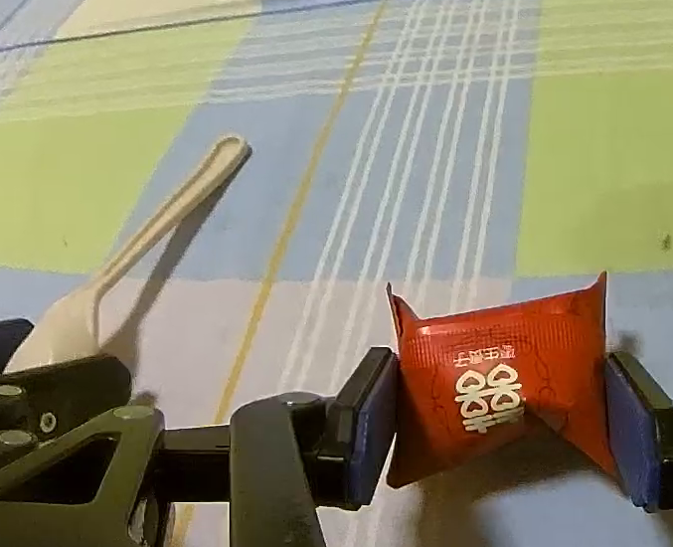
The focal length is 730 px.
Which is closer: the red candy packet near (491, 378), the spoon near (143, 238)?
red candy packet
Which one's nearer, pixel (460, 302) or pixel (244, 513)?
pixel (244, 513)
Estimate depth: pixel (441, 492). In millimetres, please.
166
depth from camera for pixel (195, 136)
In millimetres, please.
293
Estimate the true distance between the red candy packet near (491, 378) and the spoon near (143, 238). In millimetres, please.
157
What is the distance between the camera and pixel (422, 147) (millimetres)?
249
